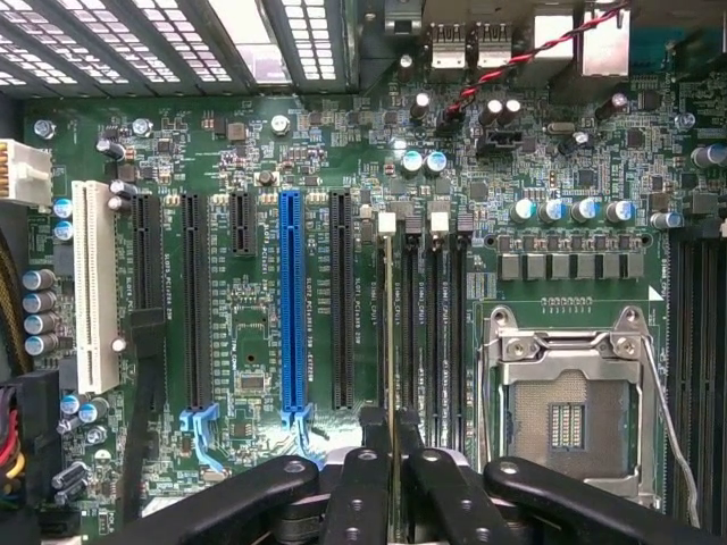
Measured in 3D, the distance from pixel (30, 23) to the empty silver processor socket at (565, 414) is 23.7 cm.
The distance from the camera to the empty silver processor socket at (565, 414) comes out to 19.0 cm.
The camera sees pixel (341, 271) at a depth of 18.6 cm.
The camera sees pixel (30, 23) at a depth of 13.3 cm.
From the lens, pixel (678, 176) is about 18.9 cm away.
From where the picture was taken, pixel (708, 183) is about 18.8 cm away.
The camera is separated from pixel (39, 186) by 18.1 cm.
